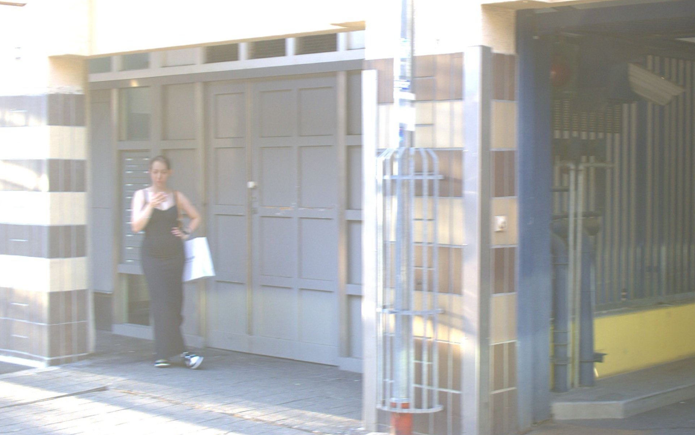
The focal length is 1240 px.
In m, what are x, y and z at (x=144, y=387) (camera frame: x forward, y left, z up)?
(8.48, 1.38, -1.15)

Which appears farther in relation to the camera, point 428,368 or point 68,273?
point 68,273

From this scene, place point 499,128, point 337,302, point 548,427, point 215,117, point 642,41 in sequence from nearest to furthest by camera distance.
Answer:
point 499,128 < point 548,427 < point 642,41 < point 337,302 < point 215,117

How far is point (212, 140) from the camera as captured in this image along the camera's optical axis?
10.1 meters

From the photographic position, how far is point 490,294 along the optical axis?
6.44 m

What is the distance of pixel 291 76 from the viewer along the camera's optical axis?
9340mm

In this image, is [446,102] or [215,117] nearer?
[446,102]

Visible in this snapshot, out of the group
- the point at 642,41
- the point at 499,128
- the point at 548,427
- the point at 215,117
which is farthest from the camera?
the point at 215,117

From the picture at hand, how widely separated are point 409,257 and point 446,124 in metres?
0.72

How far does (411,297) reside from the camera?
6495 millimetres

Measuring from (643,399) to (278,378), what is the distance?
2.68 metres

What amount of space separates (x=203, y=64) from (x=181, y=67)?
33cm

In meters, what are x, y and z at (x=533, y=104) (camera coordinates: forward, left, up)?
(6.61, -0.99, 0.60)

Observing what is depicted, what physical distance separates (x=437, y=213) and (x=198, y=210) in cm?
324

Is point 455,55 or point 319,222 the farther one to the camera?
point 319,222

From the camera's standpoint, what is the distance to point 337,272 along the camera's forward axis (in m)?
9.20

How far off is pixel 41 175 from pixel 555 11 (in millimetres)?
4535

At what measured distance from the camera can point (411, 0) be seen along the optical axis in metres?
6.55

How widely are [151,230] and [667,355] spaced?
3754 millimetres

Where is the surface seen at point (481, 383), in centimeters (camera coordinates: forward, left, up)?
(647, -69, -86)

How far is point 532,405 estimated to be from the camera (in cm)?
668

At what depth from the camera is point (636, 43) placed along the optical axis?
24.1ft

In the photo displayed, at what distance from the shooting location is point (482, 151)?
250 inches
